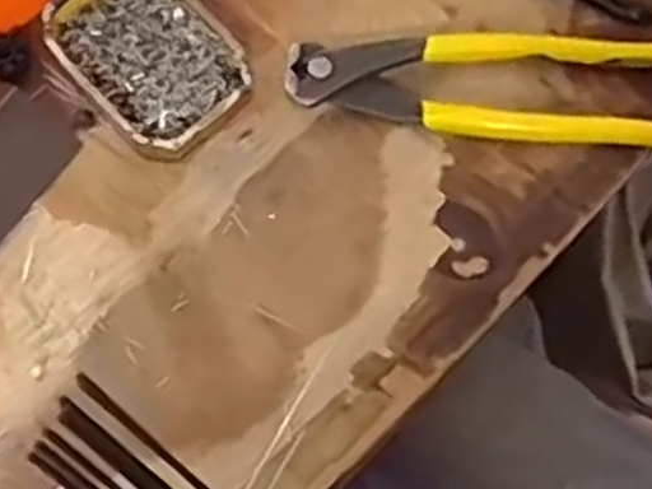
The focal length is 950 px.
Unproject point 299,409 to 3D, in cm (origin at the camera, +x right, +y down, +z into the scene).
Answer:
(-1.1, 6.6, 38.0)

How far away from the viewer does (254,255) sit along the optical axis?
0.396 metres

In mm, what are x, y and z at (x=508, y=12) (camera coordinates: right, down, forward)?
(81, -103, 420)

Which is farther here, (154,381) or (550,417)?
(550,417)

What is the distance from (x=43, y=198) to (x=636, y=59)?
26.0cm

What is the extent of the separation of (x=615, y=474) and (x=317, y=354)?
17.2 cm

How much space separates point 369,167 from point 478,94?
0.187 ft

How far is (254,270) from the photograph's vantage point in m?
0.395

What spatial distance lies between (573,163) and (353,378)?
0.130m

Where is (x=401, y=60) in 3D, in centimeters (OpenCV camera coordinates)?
(3.2, -7.9, 40.6)

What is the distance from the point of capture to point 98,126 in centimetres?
40.9

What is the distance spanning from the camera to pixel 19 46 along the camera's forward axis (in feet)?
1.328

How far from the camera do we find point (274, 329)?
0.392 metres

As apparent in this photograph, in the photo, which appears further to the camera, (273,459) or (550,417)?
(550,417)

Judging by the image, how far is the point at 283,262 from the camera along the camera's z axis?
39.5cm

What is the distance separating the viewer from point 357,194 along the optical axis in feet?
1.322

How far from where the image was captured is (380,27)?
419 millimetres

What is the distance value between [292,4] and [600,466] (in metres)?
0.262

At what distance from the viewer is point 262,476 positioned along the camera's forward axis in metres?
0.368

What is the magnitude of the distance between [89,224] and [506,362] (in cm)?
21.5
